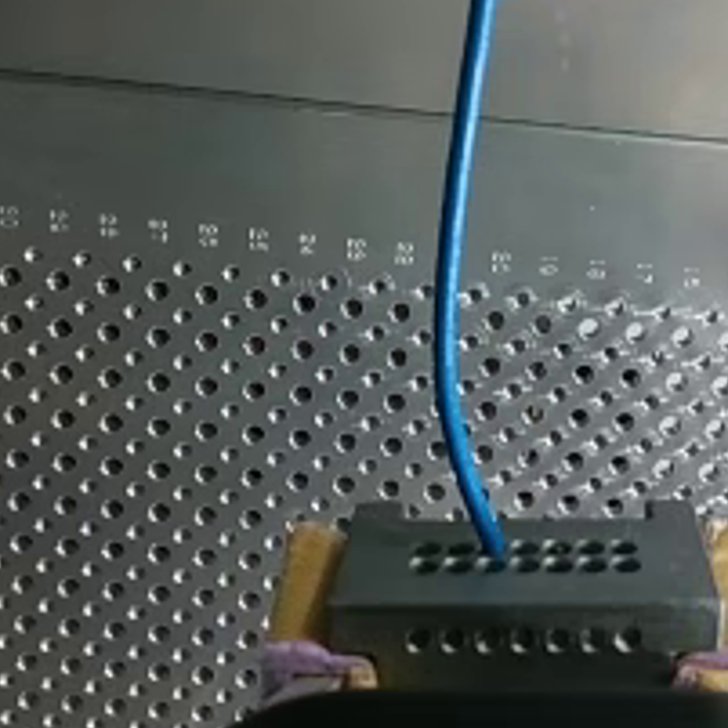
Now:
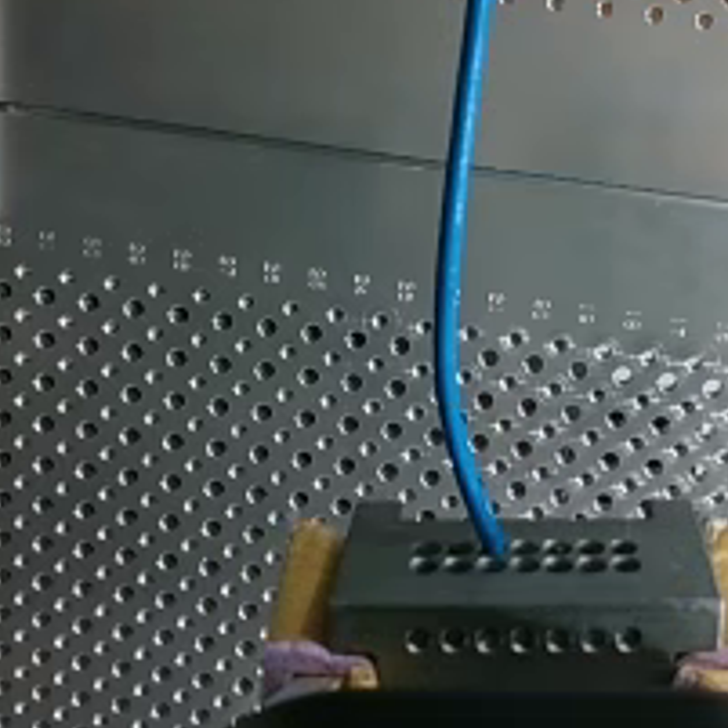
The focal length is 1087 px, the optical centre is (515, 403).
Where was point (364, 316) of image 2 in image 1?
[311, 279]
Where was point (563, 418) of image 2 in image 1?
[528, 376]
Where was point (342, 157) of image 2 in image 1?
[278, 107]
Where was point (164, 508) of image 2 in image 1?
[106, 494]
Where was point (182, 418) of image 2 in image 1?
[120, 397]
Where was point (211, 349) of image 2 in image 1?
[147, 321]
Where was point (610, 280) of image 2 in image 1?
[571, 228]
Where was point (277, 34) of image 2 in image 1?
out of view
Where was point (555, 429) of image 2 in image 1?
[521, 388]
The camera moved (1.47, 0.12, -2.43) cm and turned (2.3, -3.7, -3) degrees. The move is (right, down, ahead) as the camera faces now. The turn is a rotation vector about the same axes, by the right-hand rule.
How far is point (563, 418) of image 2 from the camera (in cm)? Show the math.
In image 1: (528, 376)
Lens distortion: small
Without the rotation = (528, 376) rotated by (-2.3, 3.7, 3) degrees = (599, 422)
Shift in x = 599 - 563 = 36 px
Pixels from centre = 599 - 515 = 84 px
Depth = (focal length * move right - pixels from centre * move ahead) / shift = (1087 * 1.47 - 84 * (-2.43)) / 36 = (1597.89 - (-204.12)) / 36 = 1802.01 / 36 = 50.1 cm
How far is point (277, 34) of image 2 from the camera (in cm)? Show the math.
In image 1: out of view, so can't triangulate
Depth ~ 45.7 cm
